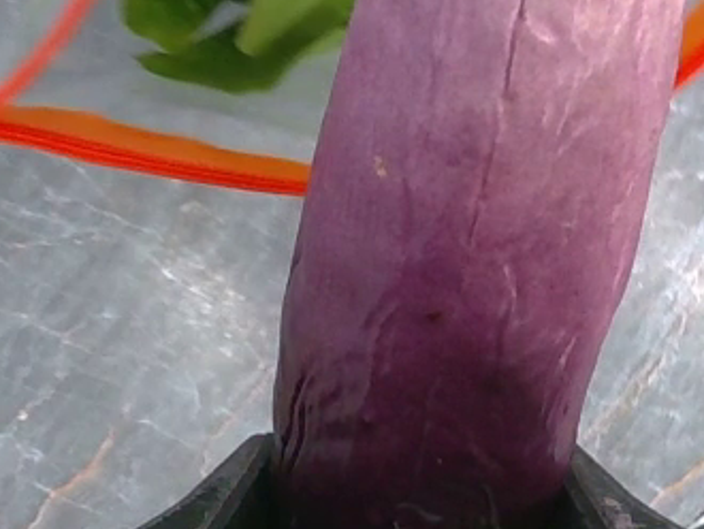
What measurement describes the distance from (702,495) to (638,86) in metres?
0.267

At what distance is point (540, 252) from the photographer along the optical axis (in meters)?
0.097

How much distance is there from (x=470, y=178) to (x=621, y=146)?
1.8 centimetres

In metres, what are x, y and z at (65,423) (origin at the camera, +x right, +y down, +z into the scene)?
(-0.100, 0.056, 0.296)

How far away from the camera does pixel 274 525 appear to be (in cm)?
11.9

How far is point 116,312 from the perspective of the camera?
0.950 feet

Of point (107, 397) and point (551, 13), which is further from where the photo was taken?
point (107, 397)

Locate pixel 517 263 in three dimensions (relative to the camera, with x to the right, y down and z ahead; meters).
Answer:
(0.019, 0.000, 0.097)

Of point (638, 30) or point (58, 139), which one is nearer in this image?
point (638, 30)

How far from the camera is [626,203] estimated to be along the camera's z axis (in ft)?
0.323

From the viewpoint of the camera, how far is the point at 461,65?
92 millimetres

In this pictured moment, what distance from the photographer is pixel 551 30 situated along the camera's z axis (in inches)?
3.53

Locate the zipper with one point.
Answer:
(109, 152)

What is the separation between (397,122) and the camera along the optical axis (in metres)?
0.096

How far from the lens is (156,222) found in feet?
0.936

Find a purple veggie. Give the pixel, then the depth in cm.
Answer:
(496, 188), 9.4 cm

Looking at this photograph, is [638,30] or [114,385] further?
[114,385]

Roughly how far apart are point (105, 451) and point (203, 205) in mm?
94

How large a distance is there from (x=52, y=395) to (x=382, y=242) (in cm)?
22.7
